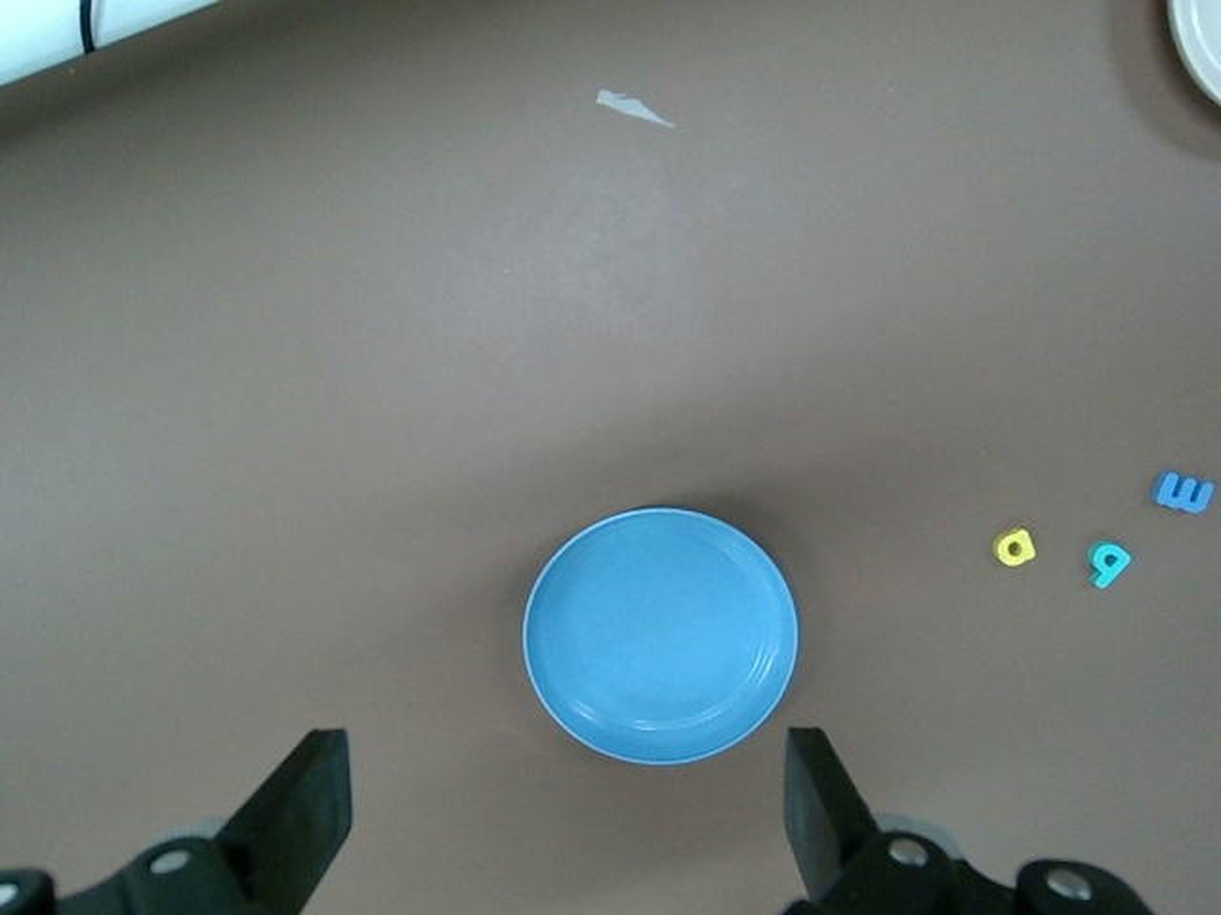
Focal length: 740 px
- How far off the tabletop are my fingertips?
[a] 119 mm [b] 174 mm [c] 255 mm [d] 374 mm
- [d]
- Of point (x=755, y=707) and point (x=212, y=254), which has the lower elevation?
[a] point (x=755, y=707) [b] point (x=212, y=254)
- [b]
